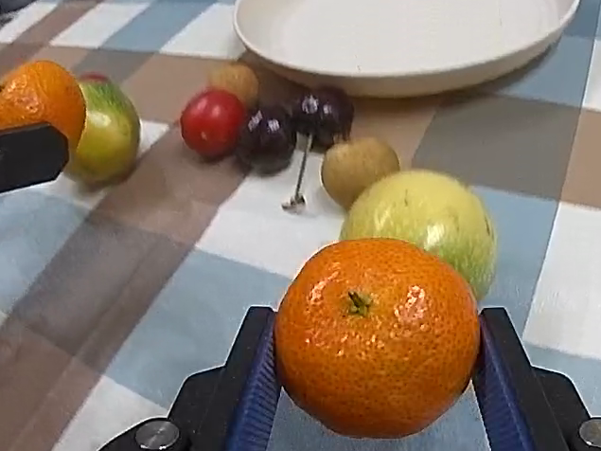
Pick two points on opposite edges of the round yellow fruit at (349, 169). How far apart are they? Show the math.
True span ≈ 2.8 cm
Opposite edges: (325, 188), (385, 143)
Span in pixels = √((385 - 325)² + (188 - 143)²) = 75 px
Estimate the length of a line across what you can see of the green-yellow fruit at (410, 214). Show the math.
True span ≈ 4.2 cm
Opposite edges: (362, 193), (496, 251)
Span in pixels = √((496 - 362)² + (251 - 193)²) = 146 px
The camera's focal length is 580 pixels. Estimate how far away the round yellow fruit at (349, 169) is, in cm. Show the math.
Distance from the camera = focal length × true span / span in pixels = 580 × 2.8 / 75 = 21.7 cm
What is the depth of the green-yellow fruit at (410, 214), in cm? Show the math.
Distance from the camera = focal length × true span / span in pixels = 580 × 4.2 / 146 = 16.7 cm
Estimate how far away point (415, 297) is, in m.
0.103
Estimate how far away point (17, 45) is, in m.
0.415
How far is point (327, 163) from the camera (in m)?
0.217
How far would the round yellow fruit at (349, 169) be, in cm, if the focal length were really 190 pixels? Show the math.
Distance from the camera = focal length × true span / span in pixels = 190 × 2.8 / 75 = 7.1 cm
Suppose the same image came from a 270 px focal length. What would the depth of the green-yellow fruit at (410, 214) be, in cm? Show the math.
Distance from the camera = focal length × true span / span in pixels = 270 × 4.2 / 146 = 7.8 cm
